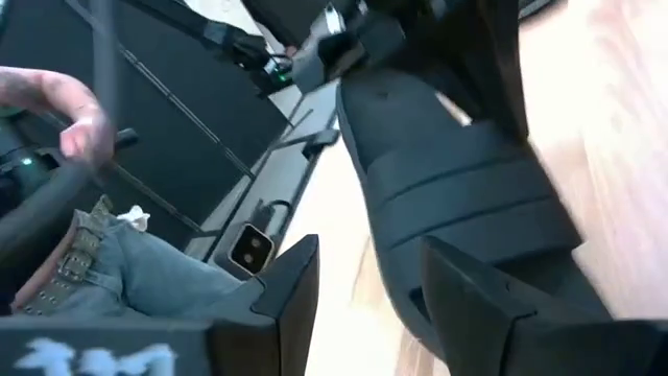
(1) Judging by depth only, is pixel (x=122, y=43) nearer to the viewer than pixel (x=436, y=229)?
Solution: No.
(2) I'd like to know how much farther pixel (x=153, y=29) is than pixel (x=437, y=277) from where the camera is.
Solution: About 209.0 centimetres.
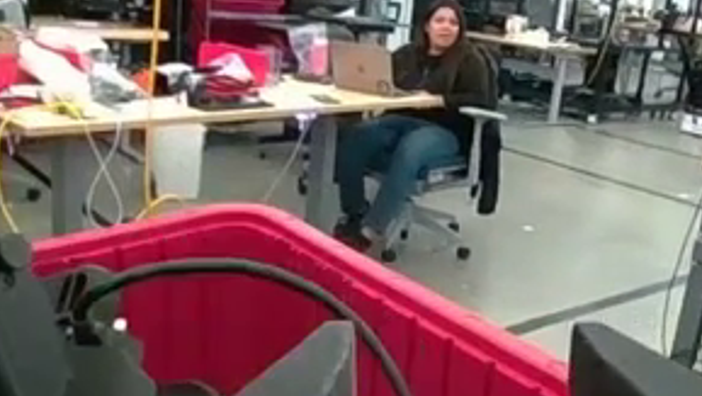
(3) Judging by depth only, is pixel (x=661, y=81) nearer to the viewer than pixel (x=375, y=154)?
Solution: No.
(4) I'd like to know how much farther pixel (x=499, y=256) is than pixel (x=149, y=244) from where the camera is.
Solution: About 316.5 centimetres.
